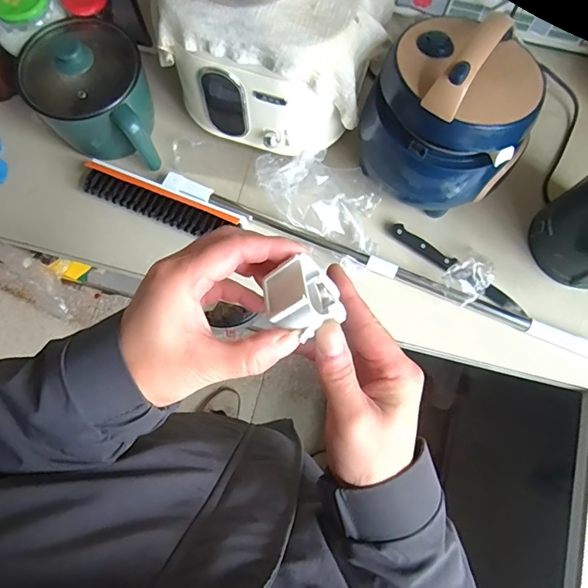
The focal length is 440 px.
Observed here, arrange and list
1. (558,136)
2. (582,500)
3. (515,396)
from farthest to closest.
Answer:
(515,396)
(558,136)
(582,500)

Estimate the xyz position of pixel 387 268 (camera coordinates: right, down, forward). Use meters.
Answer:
(0.139, -0.039, 0.650)

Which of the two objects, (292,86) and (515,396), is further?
(515,396)

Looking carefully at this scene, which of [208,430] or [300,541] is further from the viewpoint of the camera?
[208,430]

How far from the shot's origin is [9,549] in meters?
0.19

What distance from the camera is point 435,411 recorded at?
4.431ft

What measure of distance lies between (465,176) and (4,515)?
0.60m

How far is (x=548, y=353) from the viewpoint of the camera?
0.64 m

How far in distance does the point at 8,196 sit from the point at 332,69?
55.6cm

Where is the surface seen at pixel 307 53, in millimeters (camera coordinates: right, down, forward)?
(16, -277, 503)

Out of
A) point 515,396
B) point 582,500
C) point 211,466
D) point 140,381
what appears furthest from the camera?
point 515,396

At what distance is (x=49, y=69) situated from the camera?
2.048ft

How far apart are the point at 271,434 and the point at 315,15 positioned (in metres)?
0.47

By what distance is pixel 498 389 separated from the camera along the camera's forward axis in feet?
4.08

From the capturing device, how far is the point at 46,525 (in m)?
0.20

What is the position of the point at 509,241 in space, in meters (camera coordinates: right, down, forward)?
(0.338, -0.083, 0.683)

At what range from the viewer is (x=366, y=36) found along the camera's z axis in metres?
0.54

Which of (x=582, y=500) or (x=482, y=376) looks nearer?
(x=582, y=500)

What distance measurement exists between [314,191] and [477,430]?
0.95 metres

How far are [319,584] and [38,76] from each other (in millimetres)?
722

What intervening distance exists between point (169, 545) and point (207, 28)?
523 mm

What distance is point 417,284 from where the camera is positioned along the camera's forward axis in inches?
25.58

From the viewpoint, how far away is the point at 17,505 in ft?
0.69
